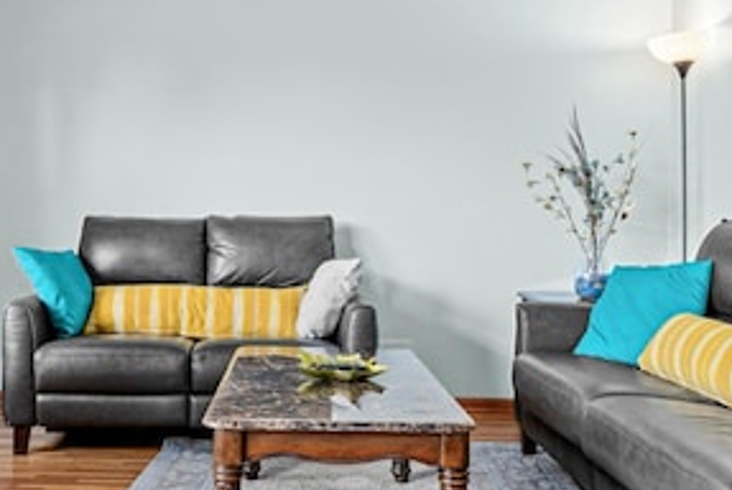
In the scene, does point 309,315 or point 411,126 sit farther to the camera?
point 411,126

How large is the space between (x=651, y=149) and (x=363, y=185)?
151 cm

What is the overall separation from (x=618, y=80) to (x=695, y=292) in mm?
1676

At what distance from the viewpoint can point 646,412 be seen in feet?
7.90

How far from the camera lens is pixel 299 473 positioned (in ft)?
10.7

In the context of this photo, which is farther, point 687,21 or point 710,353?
point 687,21

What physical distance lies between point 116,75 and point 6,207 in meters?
0.91

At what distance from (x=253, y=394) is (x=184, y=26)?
9.08ft

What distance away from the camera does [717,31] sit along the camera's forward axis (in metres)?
4.17

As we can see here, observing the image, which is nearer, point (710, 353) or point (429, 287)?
point (710, 353)

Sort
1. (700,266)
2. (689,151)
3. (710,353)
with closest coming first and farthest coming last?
(710,353)
(700,266)
(689,151)

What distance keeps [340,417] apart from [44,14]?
3.34 m

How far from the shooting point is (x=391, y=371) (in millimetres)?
2736

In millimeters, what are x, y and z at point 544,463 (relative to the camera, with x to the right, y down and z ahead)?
(701, 868, 3487)

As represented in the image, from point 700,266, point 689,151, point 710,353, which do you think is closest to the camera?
point 710,353

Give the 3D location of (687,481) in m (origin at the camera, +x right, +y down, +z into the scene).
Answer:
(0.72, 0.53, 1.99)

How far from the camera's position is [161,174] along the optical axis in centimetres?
451

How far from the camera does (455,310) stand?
459 cm

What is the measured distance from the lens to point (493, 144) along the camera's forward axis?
15.1ft

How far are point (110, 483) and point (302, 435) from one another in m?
1.41

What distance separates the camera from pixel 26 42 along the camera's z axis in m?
4.47

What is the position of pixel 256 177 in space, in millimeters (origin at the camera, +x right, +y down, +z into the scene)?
(-586, -355, 4530)

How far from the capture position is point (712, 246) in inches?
138
